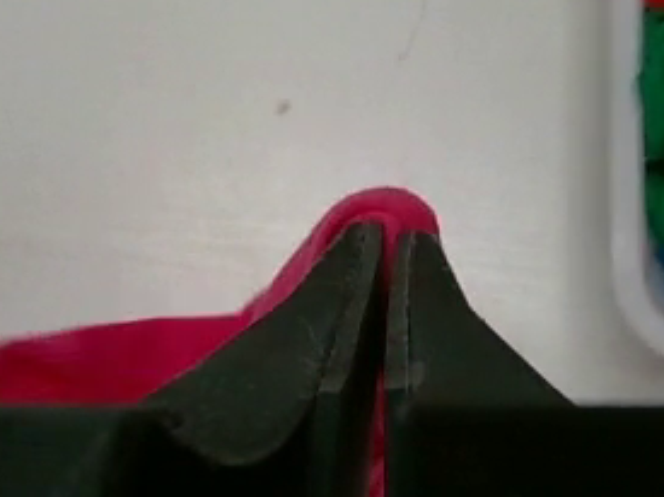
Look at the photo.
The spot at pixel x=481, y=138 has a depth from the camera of 21 inches.
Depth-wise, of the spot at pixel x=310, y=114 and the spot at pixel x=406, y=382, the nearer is the spot at pixel x=406, y=382.
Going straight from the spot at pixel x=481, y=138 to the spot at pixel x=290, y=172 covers 4 inches.
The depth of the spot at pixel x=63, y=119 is 22 inches.
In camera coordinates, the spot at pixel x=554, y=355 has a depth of 20 inches.
